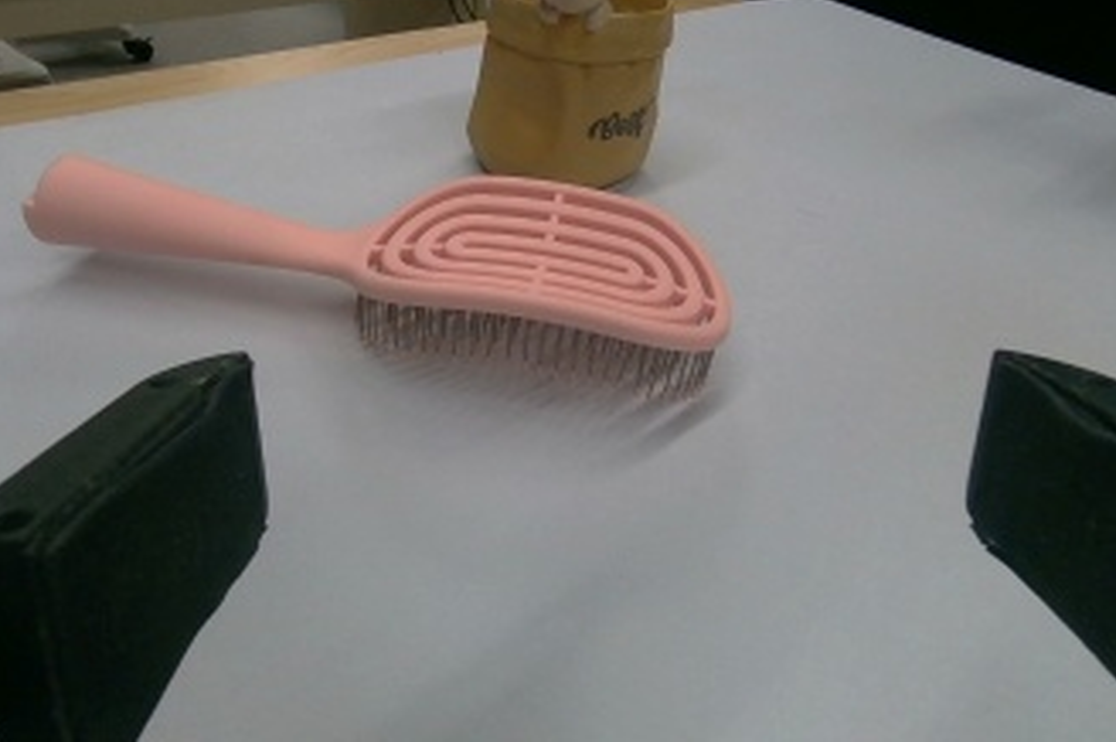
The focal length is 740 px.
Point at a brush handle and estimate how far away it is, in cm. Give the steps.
Location: (100, 205)
Endpoints: (37, 195), (360, 242)
Span in pixels = sqrt((360 - 37)^2 + (242 - 195)^2) = 326 px
True span: about 10.1 cm
Depth = focal length * true span / span in pixels = 740 * 10.1 / 326 = 22.9 cm
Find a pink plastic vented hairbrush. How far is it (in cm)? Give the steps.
Location: (539, 273)
Endpoints: (38, 190), (729, 310)
Span in pixels = sqrt((729 - 38)^2 + (310 - 190)^2) = 701 px
True span: about 21.8 cm
Depth = focal length * true span / span in pixels = 740 * 21.8 / 701 = 23.0 cm
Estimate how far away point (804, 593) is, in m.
0.181
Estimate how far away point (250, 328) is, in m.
0.238
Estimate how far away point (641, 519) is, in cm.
19.4
